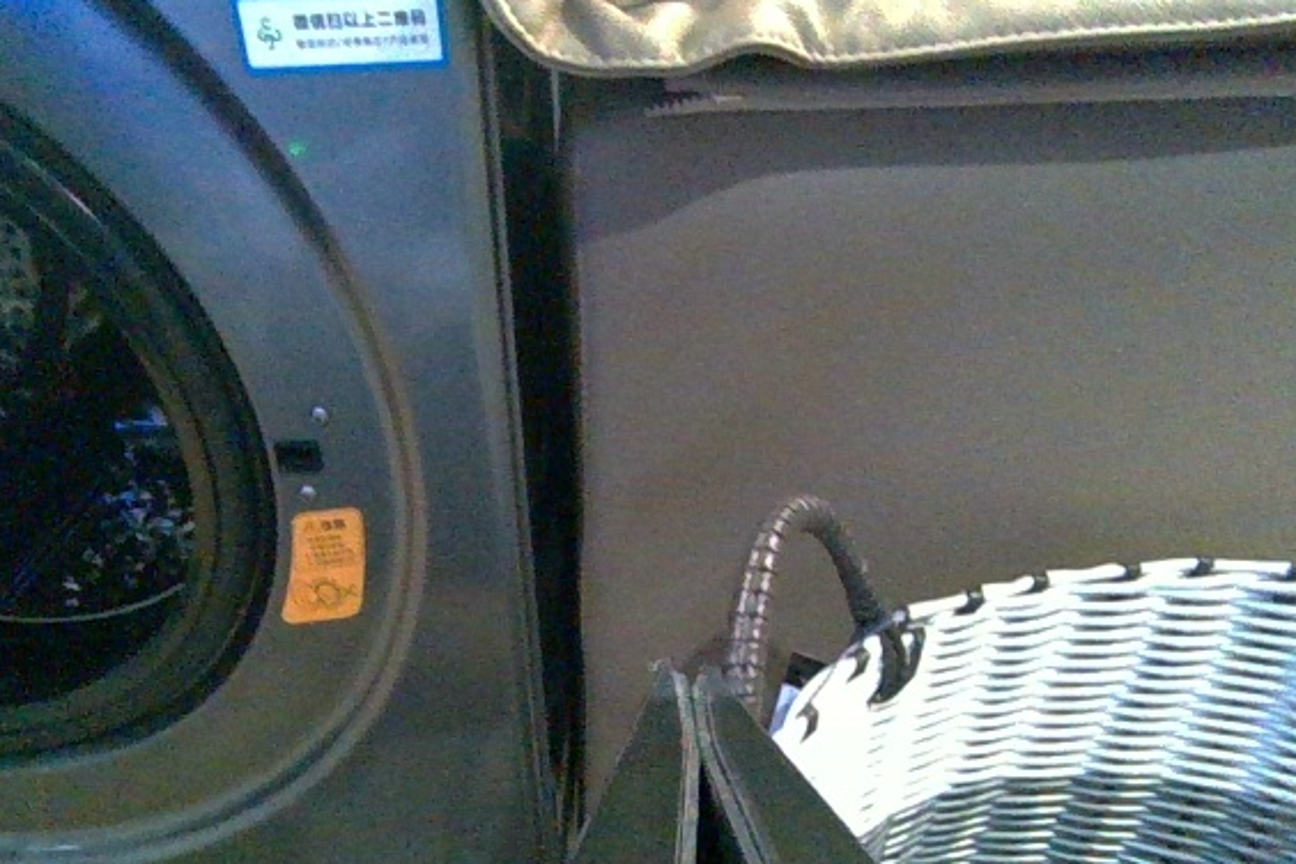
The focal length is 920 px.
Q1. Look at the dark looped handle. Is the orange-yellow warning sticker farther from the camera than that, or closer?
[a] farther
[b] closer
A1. a

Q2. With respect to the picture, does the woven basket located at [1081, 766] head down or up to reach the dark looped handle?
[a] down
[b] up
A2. b

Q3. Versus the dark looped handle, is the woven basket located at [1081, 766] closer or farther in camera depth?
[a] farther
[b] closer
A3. a

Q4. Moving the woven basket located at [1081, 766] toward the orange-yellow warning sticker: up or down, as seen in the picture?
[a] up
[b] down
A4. a

